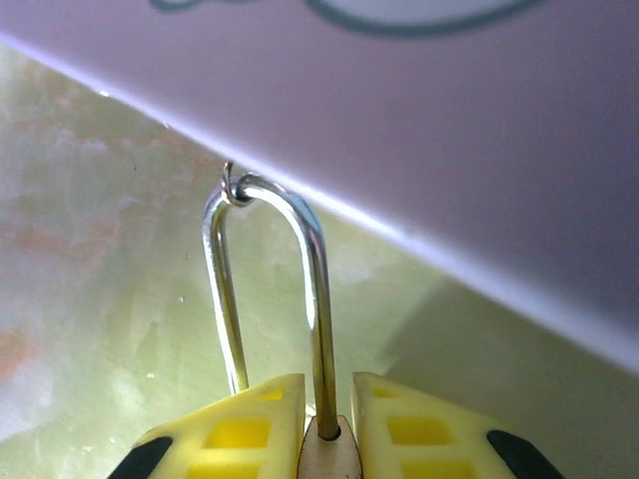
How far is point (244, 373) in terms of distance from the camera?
4.39 inches

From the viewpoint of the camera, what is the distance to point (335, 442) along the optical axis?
7.9cm

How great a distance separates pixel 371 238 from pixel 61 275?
0.429 ft

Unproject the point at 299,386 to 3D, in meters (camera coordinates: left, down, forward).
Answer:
(0.005, 0.031, 0.082)

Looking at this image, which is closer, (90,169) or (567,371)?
(567,371)

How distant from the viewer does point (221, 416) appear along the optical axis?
0.234 feet

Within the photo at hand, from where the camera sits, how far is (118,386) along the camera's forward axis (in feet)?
0.437

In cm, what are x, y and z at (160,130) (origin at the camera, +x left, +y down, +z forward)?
(5.9, -4.0, 14.0)

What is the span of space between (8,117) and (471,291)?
0.225m

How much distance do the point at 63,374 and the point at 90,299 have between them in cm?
3.1

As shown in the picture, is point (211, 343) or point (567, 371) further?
point (211, 343)

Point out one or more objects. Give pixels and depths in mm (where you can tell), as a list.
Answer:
- little ring [234, 190]
- padlock [324, 452]: 76 mm

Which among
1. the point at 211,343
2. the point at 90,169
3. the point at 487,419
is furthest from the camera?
the point at 90,169

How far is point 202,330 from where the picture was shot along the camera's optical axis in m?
0.120

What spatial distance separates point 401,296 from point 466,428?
3.5 cm

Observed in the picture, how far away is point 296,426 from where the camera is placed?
69 mm

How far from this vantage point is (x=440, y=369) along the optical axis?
8.9 centimetres

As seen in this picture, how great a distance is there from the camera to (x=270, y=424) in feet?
0.227
